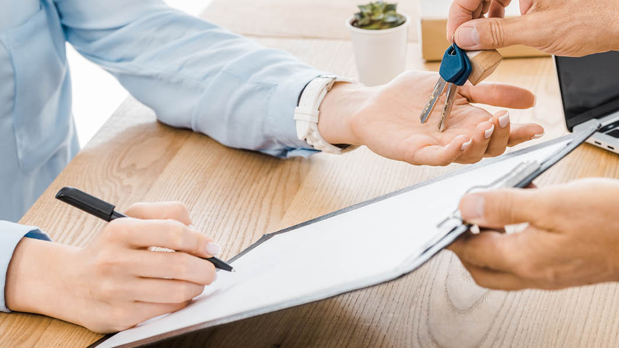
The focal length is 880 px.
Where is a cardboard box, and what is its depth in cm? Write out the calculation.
Position in the image: (440, 20)
Edge pixels: (419, 4), (547, 54)
Span in pixels = √((547 − 419)² + (54 − 4)²) = 137 px
Actual span ≈ 16.8 cm
Distance from the camera = focal length × actual span ÷ span in pixels = 880 × 16.8 ÷ 137 = 107.9 cm
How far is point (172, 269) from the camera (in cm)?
64.5
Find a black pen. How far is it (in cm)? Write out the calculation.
Position in the image: (109, 213)
Edge pixels: (59, 191), (231, 269)
Span in pixels = √((231 − 59)² + (269 − 191)²) = 189 px
Actual span ≈ 14.4 cm
Distance from the camera = focal length × actual span ÷ span in pixels = 880 × 14.4 ÷ 189 = 67.0 cm
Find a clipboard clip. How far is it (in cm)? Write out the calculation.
Position in the image: (495, 184)
Edge pixels: (438, 226), (537, 160)
Span in pixels = √((537 − 438)² + (226 − 160)²) = 119 px
Actual span ≈ 8.3 cm
Distance from the camera = focal length × actual span ÷ span in pixels = 880 × 8.3 ÷ 119 = 61.4 cm
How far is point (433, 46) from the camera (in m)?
1.07
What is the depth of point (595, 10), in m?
0.80
